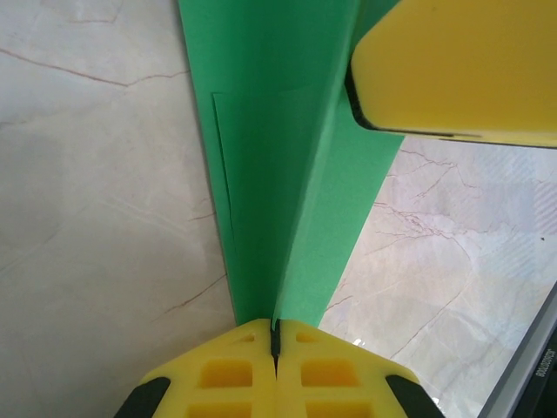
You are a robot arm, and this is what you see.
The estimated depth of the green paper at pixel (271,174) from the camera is 3 in.
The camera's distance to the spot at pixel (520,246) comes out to 10 in.
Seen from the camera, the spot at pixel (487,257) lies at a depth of 8 in.
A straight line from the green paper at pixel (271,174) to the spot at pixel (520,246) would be 10 in long.
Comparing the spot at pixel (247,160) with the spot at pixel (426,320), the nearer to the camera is the spot at pixel (247,160).
